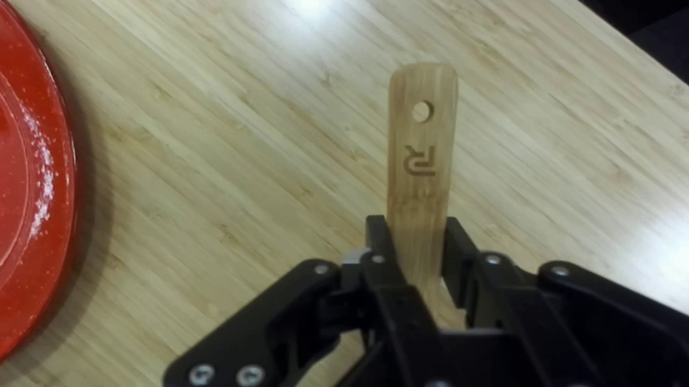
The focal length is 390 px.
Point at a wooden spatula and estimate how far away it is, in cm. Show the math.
Location: (422, 93)
Edges: (387, 187), (448, 190)
Size in pixels = √((448 − 387)² + (190 − 187)²) = 61 px
Actual size ≈ 2.3 cm
Distance = focal length × actual size / size in pixels = 390 × 2.3 / 61 = 14.7 cm
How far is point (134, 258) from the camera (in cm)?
23.0
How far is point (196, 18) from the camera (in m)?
0.22
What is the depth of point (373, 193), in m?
0.22
